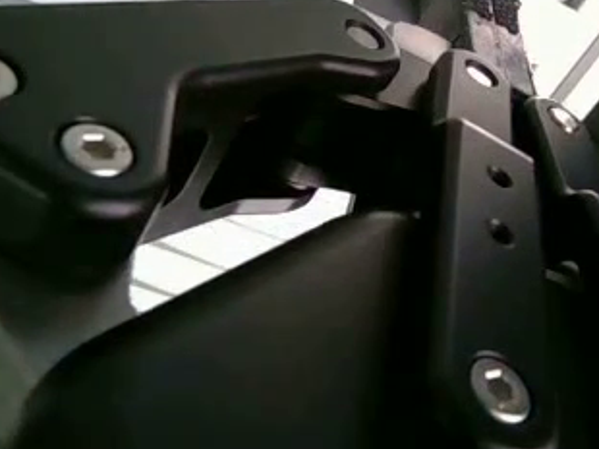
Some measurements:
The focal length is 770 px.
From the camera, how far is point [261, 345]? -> Approx. 0.072 meters
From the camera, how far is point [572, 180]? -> Approx. 0.114 meters
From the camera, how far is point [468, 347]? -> Approx. 0.071 meters
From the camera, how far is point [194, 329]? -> Approx. 0.071 meters
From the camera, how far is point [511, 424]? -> Approx. 0.067 meters
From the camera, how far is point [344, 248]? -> Approx. 0.087 meters
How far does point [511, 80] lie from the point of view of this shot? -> Approx. 0.135 meters
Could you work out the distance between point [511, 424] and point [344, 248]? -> Approx. 0.029 meters
